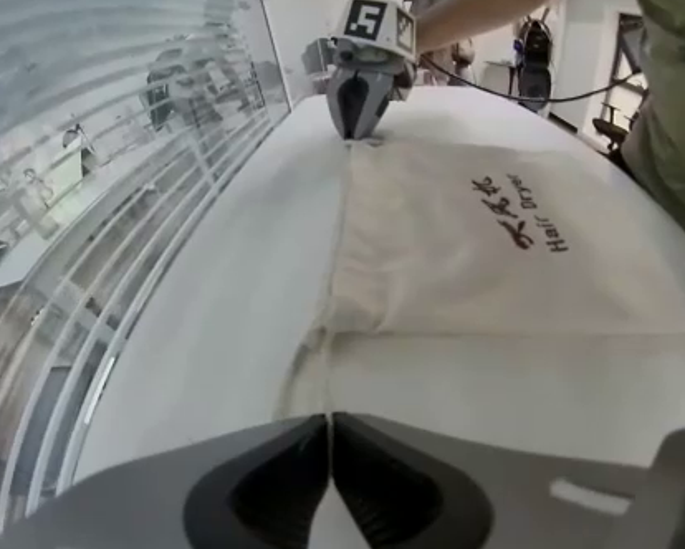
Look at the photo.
distance camera the spot at pixel [176, 387]
Measure in cm. Round it. Answer: approx. 12 centimeters
please estimate depth for the spot at pixel [270, 265]
Measure in cm. Round it. Answer: approx. 19 centimeters
Need the closer of the spot at pixel [253, 195] and the spot at pixel [325, 123] to the camera. Answer: the spot at pixel [253, 195]
Please estimate how far the spot at pixel [113, 288] lies from the spot at pixel [253, 195]. Measure in cm. Round it. Answer: approx. 18 centimeters
Work out which of the spot at pixel [358, 78] and the spot at pixel [234, 339] is closer to the camera. Answer: the spot at pixel [234, 339]
Tell me how far into the scene the spot at pixel [113, 288] sits, measured from the camera. Measure in cm. Round it. Answer: approx. 15 centimeters
Tell me how far it is between the spot at pixel [325, 123] and the spot at pixel [176, 387]. Measure in cm. Round it. Answer: approx. 52 centimeters
